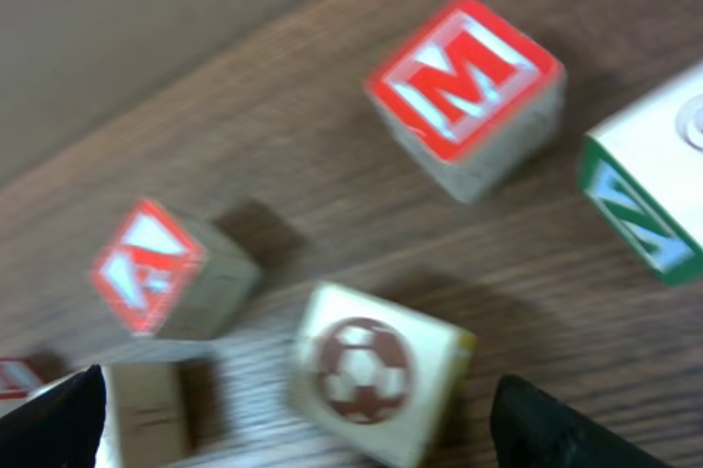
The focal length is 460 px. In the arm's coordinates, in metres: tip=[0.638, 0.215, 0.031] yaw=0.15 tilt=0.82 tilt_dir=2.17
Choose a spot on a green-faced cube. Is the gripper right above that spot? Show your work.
Green-faced cube: at (669, 155)
Where the gripper would land: (304, 395)
Offset right in the picture ~ 0.070 m
Offset up in the picture ~ 0.042 m
Picture right, in the arm's axes = (cos(yaw), sin(yaw)) = (cos(0.15), sin(0.15)) = (0.989, 0.149)
Picture up, in the arm's axes = (-sin(yaw), cos(yaw)) = (-0.149, 0.989)
Move = offset right * picture right + offset up * picture up = 0.070 * (0.989, 0.149) + 0.042 * (-0.149, 0.989) = (0.063, 0.052) m
Target = tip + move = (0.638, 0.215) + (0.063, 0.052) = (0.701, 0.267) m
Length of the move = sqrt(0.063**2 + 0.052**2) = 0.082 m
Lined up (within 0.02 m)? 0.082 >= 0.02, so no
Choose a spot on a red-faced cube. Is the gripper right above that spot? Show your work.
Red-faced cube: at (175, 275)
Where the gripper would land: (304, 395)
Offset right in the picture ~ -0.037 m
Offset up in the picture ~ 0.029 m
Picture right, in the arm's axes = (cos(yaw), sin(yaw)) = (cos(0.15), sin(0.15)) = (0.989, 0.149)
Picture up, in the arm's axes = (-sin(yaw), cos(yaw)) = (-0.149, 0.989)
Move = offset right * picture right + offset up * picture up = -0.037 * (0.989, 0.149) + 0.029 * (-0.149, 0.989) = (-0.041, 0.023) m
Target = tip + move = (0.638, 0.215) + (-0.041, 0.023) = (0.597, 0.238) m
Length of the move = sqrt((-0.041)**2 + 0.023**2) = 0.047 m
Lined up (within 0.02 m)? 0.047 >= 0.02, so no
